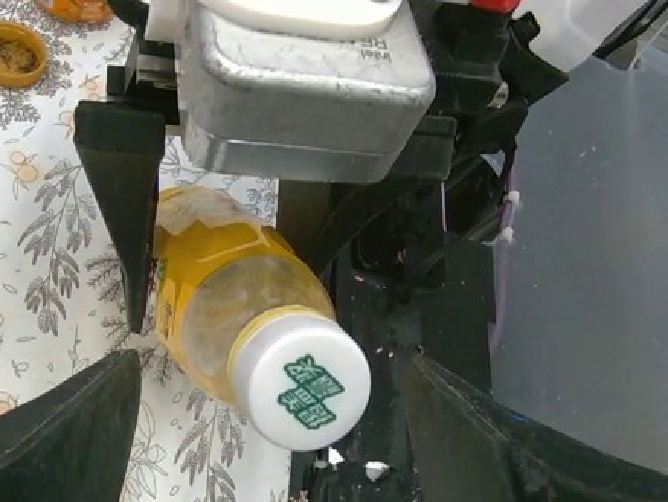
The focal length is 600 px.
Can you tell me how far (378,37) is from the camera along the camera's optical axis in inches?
4.17

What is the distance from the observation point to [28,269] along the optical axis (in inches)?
11.92

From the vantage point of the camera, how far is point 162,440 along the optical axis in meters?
0.30

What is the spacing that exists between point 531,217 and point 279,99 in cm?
44.2

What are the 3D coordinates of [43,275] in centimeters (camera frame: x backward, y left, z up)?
(-30.5, 15.5, -1.3)

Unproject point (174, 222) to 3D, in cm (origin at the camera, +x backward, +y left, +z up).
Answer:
(-21.9, 5.9, 1.1)

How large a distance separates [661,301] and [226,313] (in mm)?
489

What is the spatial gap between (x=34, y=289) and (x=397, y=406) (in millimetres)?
223

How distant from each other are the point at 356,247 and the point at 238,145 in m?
0.30

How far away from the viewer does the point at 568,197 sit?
540 mm

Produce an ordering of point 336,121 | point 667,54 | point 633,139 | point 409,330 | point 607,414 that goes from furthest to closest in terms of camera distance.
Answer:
point 667,54
point 633,139
point 607,414
point 409,330
point 336,121

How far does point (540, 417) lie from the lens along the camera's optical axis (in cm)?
41.8

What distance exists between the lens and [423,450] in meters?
0.14

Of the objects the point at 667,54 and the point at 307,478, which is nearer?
the point at 307,478

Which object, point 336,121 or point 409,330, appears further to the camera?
point 409,330

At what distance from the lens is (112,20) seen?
1.317 ft

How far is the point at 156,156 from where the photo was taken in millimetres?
150

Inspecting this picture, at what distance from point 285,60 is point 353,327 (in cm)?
29.9

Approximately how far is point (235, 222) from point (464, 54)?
0.11 m

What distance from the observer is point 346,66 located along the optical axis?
100 mm

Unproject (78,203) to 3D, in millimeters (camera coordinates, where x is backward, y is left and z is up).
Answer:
(-332, 146, 27)

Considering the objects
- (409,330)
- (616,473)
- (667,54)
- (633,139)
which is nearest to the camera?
(616,473)

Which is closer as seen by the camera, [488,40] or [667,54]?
[488,40]
